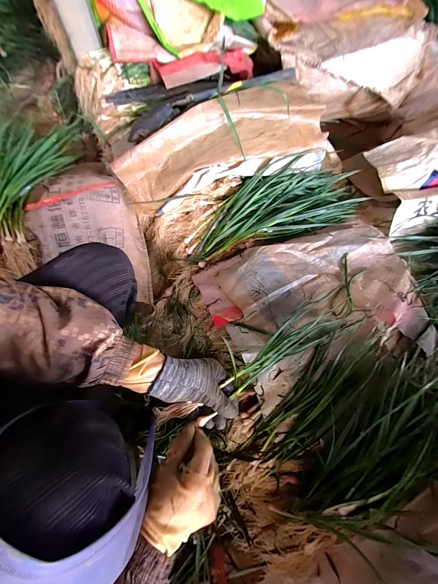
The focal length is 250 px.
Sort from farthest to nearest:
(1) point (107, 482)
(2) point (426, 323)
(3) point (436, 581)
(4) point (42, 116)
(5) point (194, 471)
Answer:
(4) point (42, 116), (2) point (426, 323), (3) point (436, 581), (5) point (194, 471), (1) point (107, 482)

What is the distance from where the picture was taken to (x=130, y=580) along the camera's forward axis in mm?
249

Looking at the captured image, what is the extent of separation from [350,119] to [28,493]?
1.356 metres

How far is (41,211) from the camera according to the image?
618mm

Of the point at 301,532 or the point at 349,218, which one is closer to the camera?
the point at 301,532

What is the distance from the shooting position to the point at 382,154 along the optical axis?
2.485 ft

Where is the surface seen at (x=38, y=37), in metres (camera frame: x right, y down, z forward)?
(-0.847, -1.195, 1.164)

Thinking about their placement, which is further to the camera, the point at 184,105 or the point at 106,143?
the point at 106,143

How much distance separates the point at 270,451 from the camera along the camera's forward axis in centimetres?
45.7

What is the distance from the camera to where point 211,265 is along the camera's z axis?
2.110ft

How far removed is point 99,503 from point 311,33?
1.308 meters

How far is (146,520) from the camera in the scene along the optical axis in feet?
0.921

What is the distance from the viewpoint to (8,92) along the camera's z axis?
3.386ft

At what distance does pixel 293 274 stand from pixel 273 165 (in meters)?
0.317

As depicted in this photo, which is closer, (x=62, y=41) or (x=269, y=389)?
(x=269, y=389)

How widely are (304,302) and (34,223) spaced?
0.676m

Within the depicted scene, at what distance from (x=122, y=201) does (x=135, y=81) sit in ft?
1.324

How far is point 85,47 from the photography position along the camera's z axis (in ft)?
2.241

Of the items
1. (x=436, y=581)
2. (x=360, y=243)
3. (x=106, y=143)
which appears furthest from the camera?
(x=106, y=143)

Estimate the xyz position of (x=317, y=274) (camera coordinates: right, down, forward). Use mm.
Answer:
(234, -41, 589)

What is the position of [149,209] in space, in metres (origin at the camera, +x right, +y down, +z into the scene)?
(-0.187, -0.221, 0.667)

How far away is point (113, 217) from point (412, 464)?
0.770 m

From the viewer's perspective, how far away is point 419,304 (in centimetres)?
61.6
